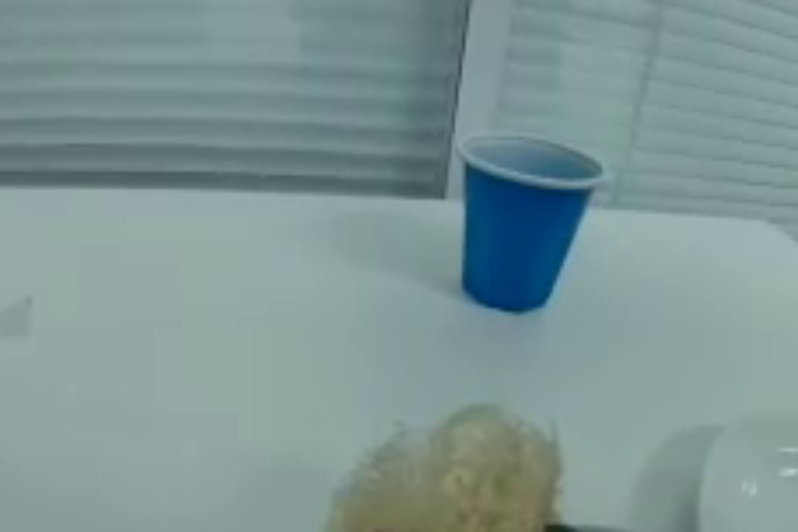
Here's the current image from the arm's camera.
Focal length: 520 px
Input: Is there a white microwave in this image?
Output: no
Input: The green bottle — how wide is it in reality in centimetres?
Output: not in frame
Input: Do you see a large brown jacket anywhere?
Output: no
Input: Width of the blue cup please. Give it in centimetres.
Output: approximately 5.4 cm
